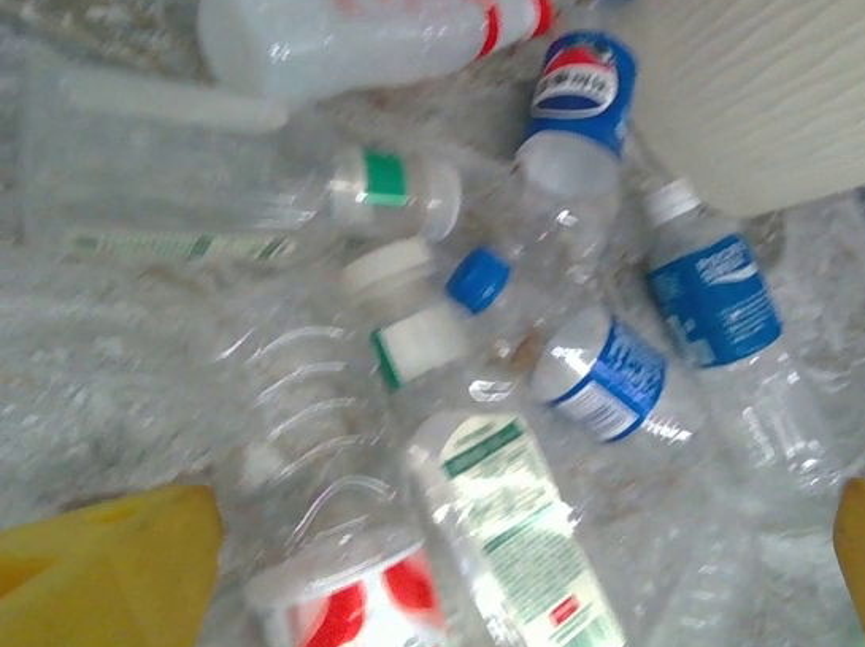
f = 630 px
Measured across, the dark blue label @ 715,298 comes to 6.1 centimetres.
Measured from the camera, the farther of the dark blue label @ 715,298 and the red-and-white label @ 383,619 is the dark blue label.
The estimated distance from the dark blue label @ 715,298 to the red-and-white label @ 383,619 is 24.8 centimetres.
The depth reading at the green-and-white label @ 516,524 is 25.4 centimetres.
